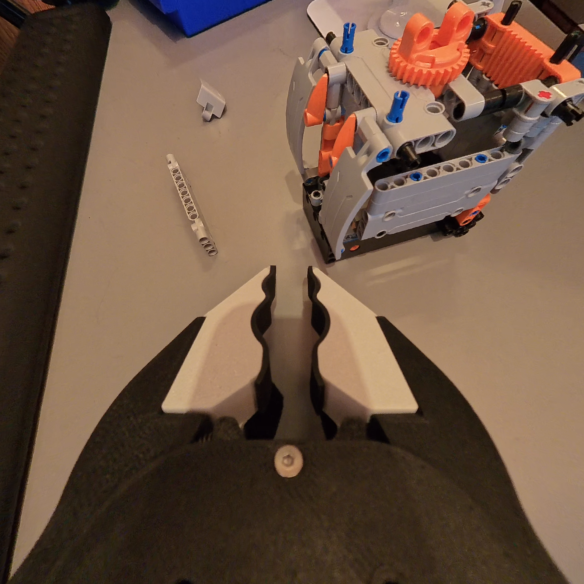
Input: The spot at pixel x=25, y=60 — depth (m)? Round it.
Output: 0.26 metres
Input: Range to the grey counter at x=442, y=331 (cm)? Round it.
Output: 16 centimetres
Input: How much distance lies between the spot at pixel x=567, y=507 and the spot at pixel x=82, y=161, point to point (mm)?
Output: 418 millimetres
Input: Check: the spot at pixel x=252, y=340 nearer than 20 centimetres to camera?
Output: yes
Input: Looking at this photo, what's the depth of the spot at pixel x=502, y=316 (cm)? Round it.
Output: 16 centimetres
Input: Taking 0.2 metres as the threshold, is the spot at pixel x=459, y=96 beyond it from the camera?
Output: no
